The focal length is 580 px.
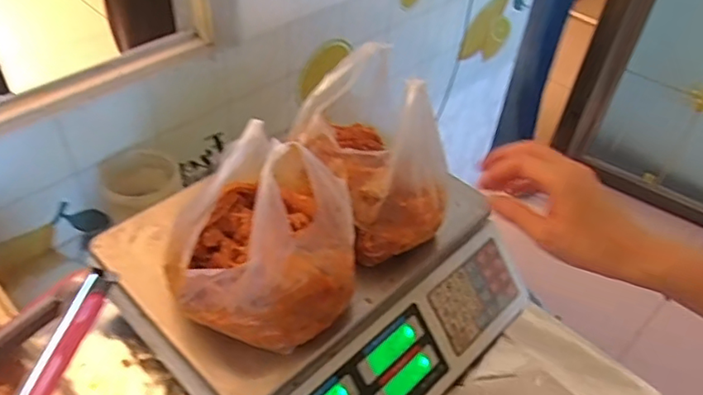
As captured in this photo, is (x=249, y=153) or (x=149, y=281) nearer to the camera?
(x=249, y=153)

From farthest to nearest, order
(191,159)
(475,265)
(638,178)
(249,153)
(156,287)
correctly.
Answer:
(638,178)
(191,159)
(475,265)
(156,287)
(249,153)

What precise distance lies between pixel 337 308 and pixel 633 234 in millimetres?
228

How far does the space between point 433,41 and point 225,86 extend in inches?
17.36

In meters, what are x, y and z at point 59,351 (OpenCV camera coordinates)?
(-0.176, 0.093, 0.348)

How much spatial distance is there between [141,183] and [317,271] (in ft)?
1.146

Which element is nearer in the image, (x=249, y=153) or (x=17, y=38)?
(x=249, y=153)

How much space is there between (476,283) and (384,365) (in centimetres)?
13.6

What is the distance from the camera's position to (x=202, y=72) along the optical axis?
0.671 meters

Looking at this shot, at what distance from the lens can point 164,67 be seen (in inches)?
24.93

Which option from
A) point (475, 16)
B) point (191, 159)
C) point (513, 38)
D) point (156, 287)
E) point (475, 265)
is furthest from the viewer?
point (513, 38)

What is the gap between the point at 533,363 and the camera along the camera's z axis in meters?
0.581

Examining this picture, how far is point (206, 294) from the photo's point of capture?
0.436m

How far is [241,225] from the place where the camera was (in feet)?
1.587

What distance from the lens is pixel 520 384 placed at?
1.854 ft

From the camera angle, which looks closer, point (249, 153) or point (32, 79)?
point (249, 153)

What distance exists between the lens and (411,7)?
91.1 cm

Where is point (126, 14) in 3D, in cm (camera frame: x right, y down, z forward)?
(-51.2, -41.7, 131.3)

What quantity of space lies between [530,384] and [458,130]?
777 mm

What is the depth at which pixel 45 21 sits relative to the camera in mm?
2106

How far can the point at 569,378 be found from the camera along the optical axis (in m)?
0.571

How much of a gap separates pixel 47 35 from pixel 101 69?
1.738 meters

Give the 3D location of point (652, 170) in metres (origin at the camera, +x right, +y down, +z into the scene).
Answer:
(0.983, -0.088, 1.884)
